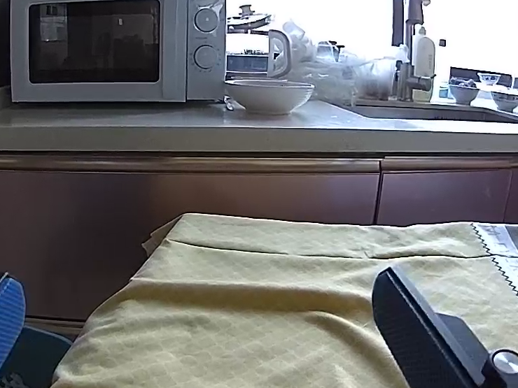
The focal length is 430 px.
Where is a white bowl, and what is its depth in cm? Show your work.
Location: (260, 96)
Edges: (230, 97), (309, 97)
Span in pixels = 309 - 230 = 79 px
Physical span ≈ 15.8 cm
Depth = focal length * physical span / span in pixels = 430 * 15.8 / 79 = 86.0 cm
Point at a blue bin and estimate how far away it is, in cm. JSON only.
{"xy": [35, 358], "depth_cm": 36.2}
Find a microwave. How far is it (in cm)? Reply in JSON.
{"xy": [89, 39], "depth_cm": 83.5}
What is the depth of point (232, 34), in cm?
116.9
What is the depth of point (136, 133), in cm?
67.0
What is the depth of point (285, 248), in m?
0.441
